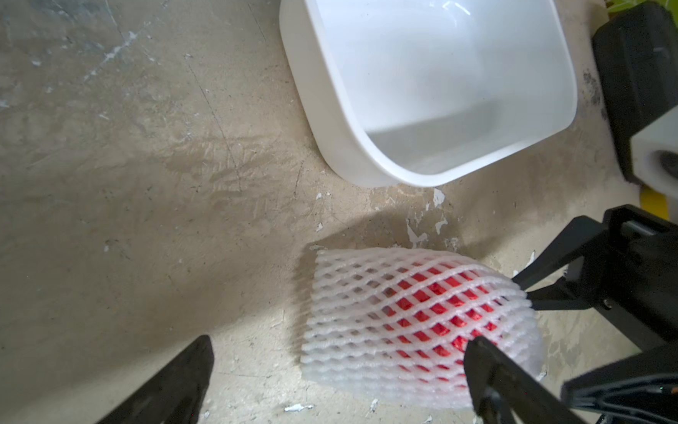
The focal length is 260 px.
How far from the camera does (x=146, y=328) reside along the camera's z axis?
5.11 inches

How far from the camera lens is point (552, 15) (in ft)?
0.717

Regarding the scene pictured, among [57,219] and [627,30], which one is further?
[627,30]

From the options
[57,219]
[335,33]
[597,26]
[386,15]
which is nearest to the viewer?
[57,219]

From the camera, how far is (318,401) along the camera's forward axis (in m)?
0.163

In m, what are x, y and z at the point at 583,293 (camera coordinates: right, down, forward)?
(0.169, 0.052, 0.178)

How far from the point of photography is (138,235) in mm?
132

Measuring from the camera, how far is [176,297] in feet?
0.448

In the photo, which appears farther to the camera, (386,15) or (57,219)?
(386,15)

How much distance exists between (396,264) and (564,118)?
7.65 inches

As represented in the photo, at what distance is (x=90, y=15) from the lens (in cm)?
13.2

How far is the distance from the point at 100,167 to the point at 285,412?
6.22 inches

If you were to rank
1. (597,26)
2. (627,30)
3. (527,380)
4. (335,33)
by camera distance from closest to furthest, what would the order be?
(527,380)
(335,33)
(627,30)
(597,26)

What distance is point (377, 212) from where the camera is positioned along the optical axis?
7.72 inches

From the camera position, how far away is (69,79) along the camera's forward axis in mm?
126

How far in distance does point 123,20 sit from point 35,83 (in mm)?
51

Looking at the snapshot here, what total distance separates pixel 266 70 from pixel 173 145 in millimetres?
73

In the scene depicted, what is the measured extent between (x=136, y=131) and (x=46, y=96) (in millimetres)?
37

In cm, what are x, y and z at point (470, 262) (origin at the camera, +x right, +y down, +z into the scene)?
(7.8, 2.8, 15.3)

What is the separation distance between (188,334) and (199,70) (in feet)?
0.456

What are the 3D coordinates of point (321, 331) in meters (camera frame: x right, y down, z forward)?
(-0.010, 0.066, 0.154)

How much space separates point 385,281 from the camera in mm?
150

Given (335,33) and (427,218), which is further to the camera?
(427,218)
